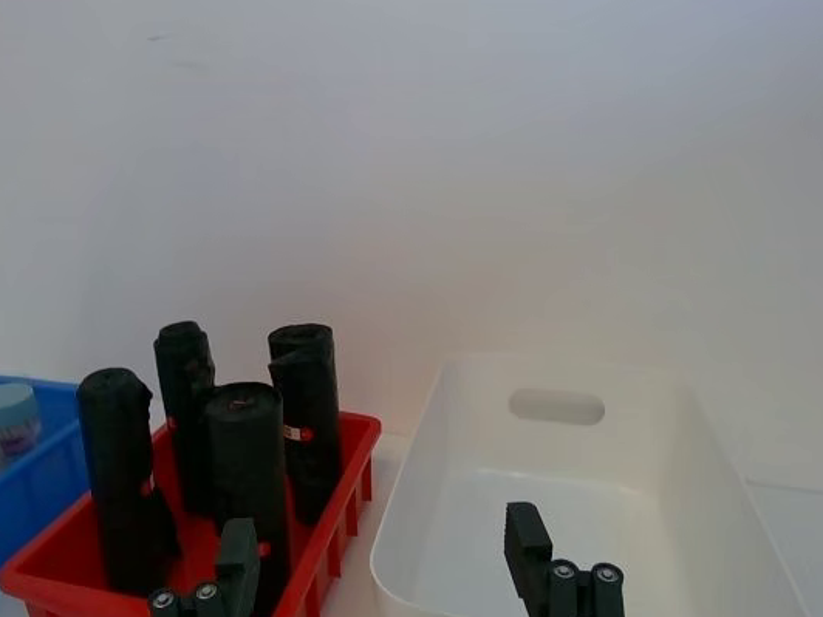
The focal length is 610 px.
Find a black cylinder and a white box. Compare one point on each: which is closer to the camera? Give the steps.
Black cylinder: at (243, 415), depth ≈ 33.4 cm
White box: at (611, 447), depth ≈ 51.4 cm
Compare the depths: 33.4 < 51.4
Answer: black cylinder
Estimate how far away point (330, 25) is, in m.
0.495
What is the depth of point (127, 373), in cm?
37.9
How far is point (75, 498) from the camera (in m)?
0.509
